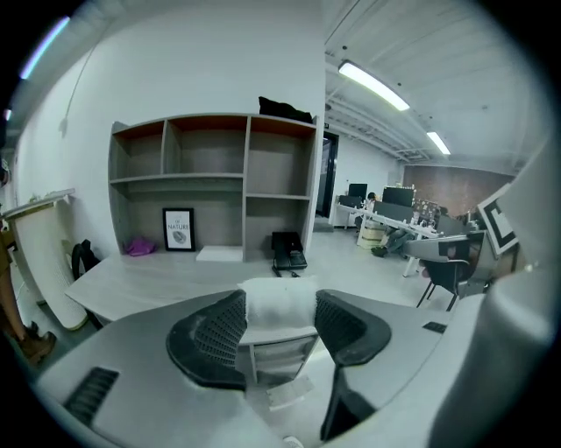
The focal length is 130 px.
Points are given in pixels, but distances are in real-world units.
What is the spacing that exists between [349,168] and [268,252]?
12.364ft

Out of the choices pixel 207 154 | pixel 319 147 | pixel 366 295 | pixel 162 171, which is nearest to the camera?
pixel 162 171

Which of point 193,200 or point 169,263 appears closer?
point 169,263

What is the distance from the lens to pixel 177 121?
1.083 ft

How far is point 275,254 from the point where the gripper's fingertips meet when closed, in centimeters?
40.8

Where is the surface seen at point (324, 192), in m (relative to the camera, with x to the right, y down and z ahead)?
(1.277, -0.895, 3.634)

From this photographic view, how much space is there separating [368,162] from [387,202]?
2.182 meters

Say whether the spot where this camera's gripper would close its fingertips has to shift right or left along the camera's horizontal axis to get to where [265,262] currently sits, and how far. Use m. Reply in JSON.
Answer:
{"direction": "left", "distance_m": 0.072}

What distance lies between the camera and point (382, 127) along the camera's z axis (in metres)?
2.075

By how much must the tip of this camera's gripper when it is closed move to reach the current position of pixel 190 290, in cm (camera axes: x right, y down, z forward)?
(-28.0, 15.1, 21.6)

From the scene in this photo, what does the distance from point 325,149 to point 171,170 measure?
396.4cm

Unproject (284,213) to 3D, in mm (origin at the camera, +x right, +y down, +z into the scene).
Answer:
(18, -47, 624)

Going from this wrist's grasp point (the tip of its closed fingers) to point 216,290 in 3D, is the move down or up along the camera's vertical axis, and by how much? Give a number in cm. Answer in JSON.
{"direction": "down", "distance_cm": 15.2}

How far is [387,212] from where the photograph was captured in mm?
1888

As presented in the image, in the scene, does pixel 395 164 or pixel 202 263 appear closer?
pixel 202 263

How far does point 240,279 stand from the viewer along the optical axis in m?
0.410

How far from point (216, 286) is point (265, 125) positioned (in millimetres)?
599

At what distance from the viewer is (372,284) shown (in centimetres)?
138.8

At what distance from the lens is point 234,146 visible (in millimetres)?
493

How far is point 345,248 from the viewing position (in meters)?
2.499

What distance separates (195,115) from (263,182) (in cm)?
37.1

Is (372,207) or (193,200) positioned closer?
(193,200)

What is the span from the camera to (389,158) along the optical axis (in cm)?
339.9

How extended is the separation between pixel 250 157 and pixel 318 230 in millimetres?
3152

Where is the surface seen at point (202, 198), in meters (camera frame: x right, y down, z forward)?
(-0.345, -0.109, 0.522)

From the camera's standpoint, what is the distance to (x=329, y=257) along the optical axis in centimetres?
207.6

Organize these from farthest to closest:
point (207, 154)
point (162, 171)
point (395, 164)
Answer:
point (395, 164) → point (207, 154) → point (162, 171)
